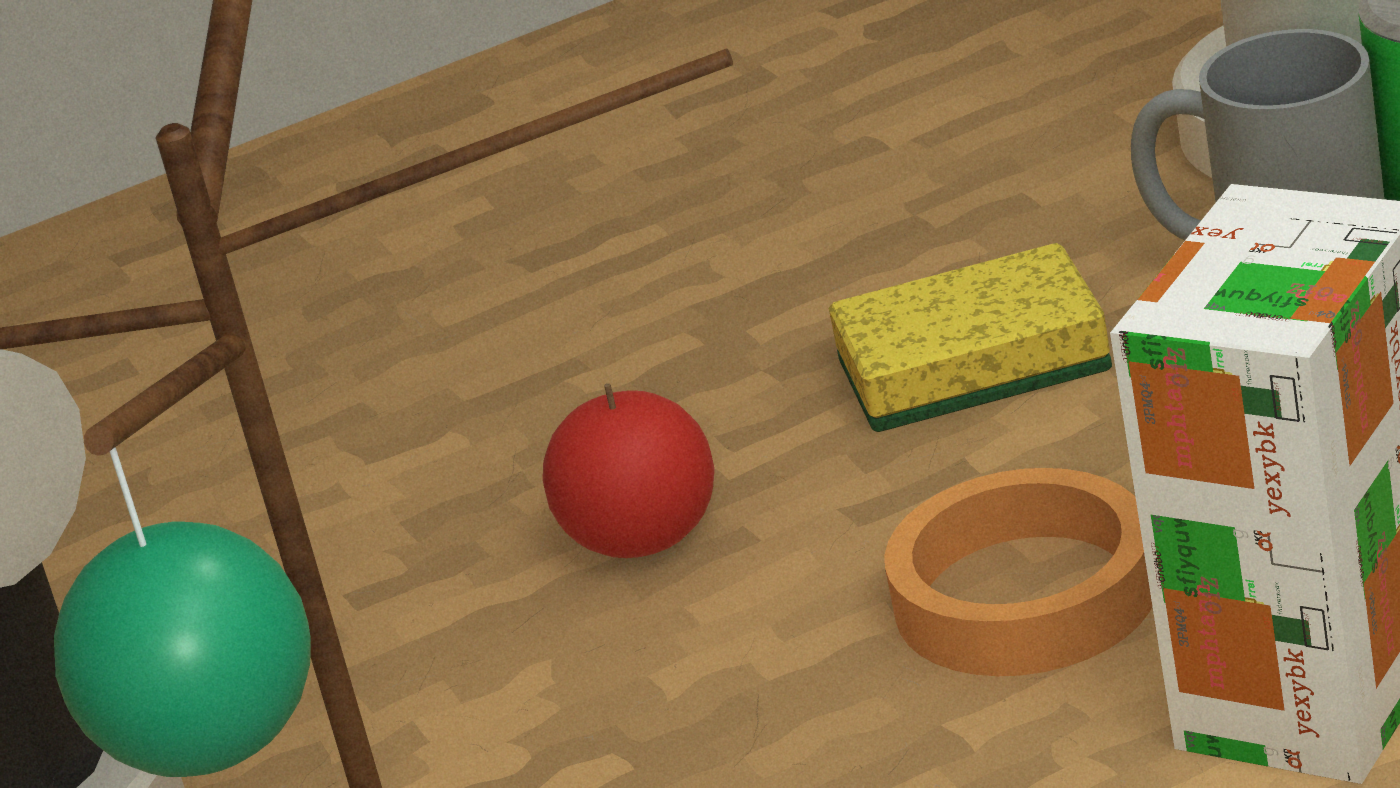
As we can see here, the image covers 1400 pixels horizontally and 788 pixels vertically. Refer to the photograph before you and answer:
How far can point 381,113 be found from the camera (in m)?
1.806

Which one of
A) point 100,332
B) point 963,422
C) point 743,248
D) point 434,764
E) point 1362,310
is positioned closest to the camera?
point 100,332

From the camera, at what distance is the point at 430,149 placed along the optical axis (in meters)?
1.763

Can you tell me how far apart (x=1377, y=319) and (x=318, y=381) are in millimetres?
552

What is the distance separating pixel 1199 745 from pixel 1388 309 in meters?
0.166

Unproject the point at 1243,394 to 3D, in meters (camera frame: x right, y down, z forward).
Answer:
(0.169, 0.000, 1.168)

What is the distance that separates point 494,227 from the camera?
66.28 inches

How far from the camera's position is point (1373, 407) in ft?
3.933

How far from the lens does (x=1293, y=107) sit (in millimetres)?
1423

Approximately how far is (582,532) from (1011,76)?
408mm

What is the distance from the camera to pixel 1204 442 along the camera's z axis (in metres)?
1.187

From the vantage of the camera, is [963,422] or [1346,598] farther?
[963,422]

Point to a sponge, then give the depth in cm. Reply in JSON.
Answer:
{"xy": [969, 337], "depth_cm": 147.0}

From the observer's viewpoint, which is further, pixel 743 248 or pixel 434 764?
pixel 743 248

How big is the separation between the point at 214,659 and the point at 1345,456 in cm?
40.5

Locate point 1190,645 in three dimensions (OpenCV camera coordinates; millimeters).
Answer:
(162, 83, 1237)

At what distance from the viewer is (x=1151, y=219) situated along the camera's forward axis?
1.577 metres

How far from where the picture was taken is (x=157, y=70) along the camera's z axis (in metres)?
3.811
